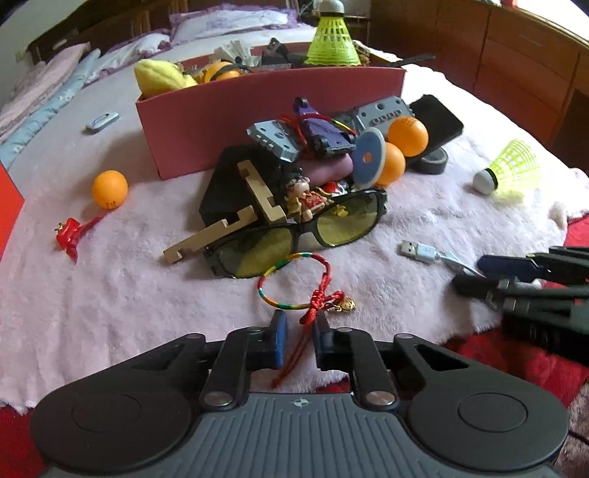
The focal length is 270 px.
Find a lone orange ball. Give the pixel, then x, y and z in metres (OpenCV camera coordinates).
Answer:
(109, 189), at (-0.186, -0.061, 0.216)

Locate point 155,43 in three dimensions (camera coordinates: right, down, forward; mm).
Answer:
(-761, -1092, 970)

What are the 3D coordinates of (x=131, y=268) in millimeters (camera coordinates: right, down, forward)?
(-135, 13, 189)

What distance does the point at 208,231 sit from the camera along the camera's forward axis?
18.8 cm

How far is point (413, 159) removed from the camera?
246mm

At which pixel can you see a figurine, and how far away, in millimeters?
(304,195), 185 millimeters

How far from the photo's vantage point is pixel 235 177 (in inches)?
8.69

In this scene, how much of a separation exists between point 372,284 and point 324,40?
0.247 m

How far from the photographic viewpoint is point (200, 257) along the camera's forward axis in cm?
19.6

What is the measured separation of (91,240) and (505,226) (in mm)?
400

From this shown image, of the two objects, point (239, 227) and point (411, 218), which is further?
point (411, 218)

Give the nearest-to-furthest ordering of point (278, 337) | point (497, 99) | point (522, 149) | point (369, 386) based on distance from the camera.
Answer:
point (369, 386) → point (278, 337) → point (522, 149) → point (497, 99)

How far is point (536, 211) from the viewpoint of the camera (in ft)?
0.736

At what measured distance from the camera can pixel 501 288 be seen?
0.445 ft

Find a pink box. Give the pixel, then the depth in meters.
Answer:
(228, 121), 0.232 meters

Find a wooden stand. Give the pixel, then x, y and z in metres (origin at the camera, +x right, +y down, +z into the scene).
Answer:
[227, 228], at (-0.051, -0.017, 0.187)

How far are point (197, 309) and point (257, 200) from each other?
3.36 inches

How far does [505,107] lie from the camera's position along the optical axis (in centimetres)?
89.5

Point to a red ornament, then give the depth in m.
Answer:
(72, 234), 0.206 m

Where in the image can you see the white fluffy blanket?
(110, 294)

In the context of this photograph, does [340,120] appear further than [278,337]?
Yes

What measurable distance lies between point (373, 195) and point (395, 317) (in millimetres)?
90

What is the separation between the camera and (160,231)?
21.2 cm
